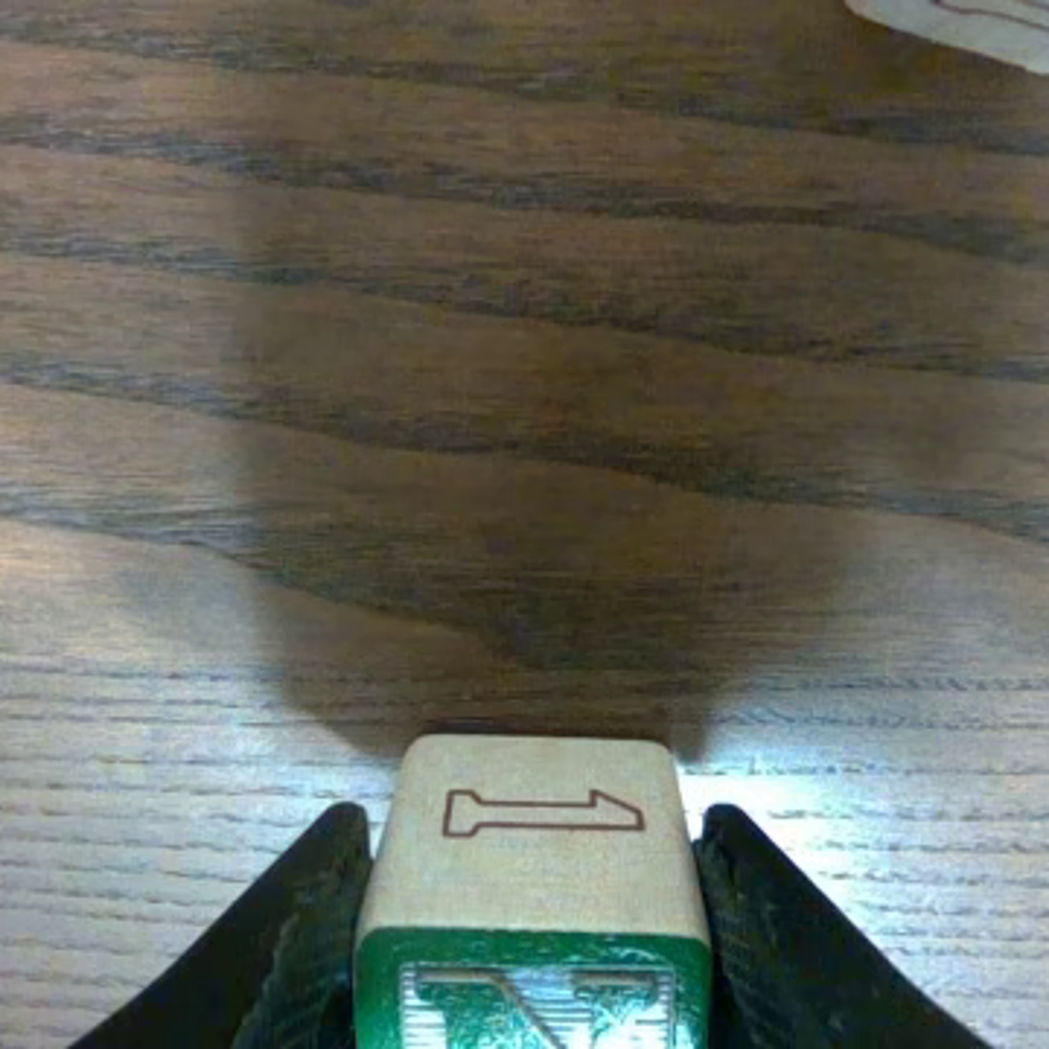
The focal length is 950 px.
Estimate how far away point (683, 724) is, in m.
0.105
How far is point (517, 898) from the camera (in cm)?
7.9
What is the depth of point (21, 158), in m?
0.091
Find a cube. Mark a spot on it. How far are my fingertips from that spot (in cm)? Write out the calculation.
Where the fingertips would meet: at (513, 861), depth ≈ 9.5 cm
Cube: at (531, 942), depth ≈ 7.5 cm
Ahead = object depth - fingertip depth = 7.5 - 9.5 = -2.0 cm
Right of the fingertips ≈ 0.2 cm
Down from the fingertips ≈ 0.0 cm
Straight-line distance = √(ahead² + right² + down²) = √((-2.0)² + 0.2² + 0.0²) = 2.0 cm
